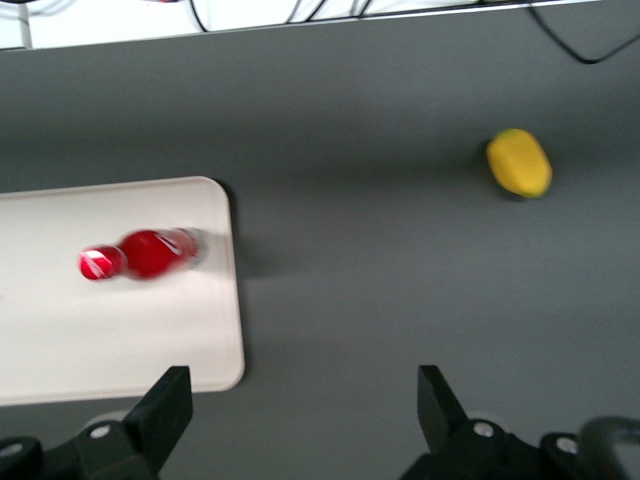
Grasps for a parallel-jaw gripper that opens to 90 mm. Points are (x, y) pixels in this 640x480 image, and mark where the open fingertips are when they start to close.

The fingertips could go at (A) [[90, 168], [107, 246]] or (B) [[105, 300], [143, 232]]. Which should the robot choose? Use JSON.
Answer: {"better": "B", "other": "finger_hits_object"}

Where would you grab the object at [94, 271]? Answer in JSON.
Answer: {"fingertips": [[112, 294], [127, 229]]}

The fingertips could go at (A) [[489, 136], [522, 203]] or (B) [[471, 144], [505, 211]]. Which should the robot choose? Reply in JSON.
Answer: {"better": "A", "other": "slips"}

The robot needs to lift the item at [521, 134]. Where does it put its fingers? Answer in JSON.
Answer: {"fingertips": [[497, 132], [528, 200]]}

